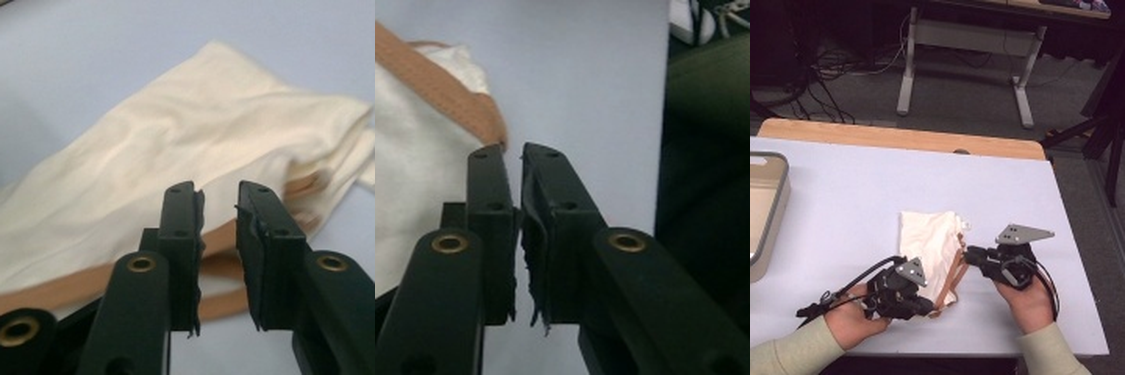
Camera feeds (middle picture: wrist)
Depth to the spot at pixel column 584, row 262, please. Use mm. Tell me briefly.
81 millimeters from the camera.
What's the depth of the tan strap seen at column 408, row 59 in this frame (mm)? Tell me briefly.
It's roughly 118 millimeters from the lens.
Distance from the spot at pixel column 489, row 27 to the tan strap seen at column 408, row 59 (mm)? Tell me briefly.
About 63 millimeters, straight-line.
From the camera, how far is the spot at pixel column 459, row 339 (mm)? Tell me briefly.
52 millimeters from the camera.
